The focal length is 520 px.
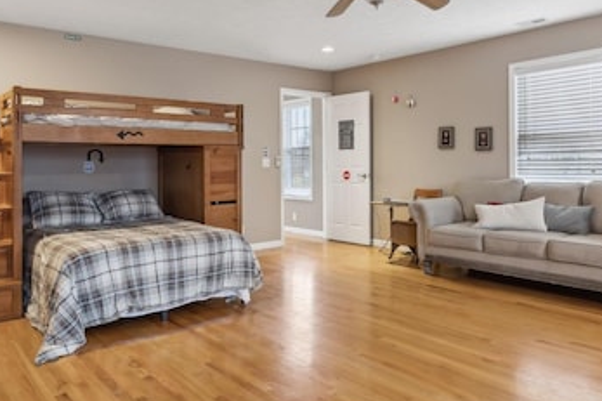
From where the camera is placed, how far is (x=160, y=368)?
3.00 m

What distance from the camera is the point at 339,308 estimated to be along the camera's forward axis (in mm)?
4160

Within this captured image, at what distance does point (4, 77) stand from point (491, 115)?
499cm

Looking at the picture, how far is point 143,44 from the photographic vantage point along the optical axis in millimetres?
5788

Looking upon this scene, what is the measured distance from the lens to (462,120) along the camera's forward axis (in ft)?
19.5

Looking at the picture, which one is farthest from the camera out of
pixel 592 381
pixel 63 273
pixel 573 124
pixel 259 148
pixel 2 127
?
pixel 259 148

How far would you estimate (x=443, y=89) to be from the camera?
6.14m

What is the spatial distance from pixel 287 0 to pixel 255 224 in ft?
10.6

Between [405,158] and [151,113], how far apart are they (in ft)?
11.1

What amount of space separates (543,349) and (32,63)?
16.6ft

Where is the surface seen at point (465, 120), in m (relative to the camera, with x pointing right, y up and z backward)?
(1.91, 0.93, -5.92)

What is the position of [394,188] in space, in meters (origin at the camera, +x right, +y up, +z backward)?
(1.24, 0.17, -6.80)

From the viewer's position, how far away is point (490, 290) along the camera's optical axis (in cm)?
470

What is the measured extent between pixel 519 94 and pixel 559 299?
7.40ft

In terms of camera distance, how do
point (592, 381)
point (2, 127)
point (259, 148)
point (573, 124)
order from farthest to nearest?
point (259, 148) → point (573, 124) → point (2, 127) → point (592, 381)

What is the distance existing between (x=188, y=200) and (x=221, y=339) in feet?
6.91

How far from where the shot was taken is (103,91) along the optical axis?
552 cm

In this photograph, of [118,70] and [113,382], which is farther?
[118,70]

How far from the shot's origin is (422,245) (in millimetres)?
5386

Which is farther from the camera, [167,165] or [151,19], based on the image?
[167,165]

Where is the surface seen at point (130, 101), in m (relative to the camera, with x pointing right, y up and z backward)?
(-1.44, 0.85, -4.41)

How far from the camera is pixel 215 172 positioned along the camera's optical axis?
4964 mm

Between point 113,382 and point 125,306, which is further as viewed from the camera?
point 125,306
